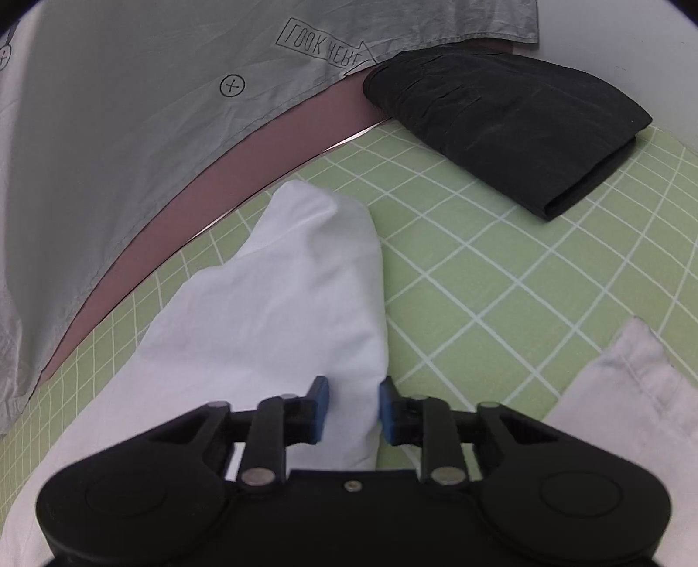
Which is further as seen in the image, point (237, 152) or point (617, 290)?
point (237, 152)

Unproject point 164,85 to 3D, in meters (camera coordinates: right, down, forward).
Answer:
(-0.194, -0.220, 0.235)

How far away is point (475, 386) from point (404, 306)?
0.066 metres

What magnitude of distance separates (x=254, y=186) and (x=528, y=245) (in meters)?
0.287

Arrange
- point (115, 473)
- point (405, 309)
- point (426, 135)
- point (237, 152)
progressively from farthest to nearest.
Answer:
point (237, 152)
point (426, 135)
point (405, 309)
point (115, 473)

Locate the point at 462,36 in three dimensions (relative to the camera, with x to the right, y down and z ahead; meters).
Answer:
(0.155, -0.384, 0.337)

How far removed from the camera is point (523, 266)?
0.613 ft

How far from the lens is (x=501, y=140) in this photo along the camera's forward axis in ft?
0.730

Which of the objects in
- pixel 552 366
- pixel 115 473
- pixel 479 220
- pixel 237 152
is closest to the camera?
pixel 115 473

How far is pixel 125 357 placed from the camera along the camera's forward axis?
0.250 metres

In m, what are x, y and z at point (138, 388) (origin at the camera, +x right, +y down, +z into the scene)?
(-0.166, 0.067, 0.205)

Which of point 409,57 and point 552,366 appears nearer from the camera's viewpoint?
point 552,366

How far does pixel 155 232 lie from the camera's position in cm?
31.0

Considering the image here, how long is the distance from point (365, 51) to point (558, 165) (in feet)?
0.929

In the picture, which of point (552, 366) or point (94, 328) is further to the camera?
point (94, 328)

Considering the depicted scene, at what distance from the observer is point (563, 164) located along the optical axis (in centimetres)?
19.8

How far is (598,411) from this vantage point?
12.2cm

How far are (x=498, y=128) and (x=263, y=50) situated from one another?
0.258 meters

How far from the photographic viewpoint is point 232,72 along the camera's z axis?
268mm

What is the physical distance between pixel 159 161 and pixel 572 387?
1.312 ft

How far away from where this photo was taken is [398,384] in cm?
16.8

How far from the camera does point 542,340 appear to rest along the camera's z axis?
0.156 metres

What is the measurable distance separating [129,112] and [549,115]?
403 millimetres
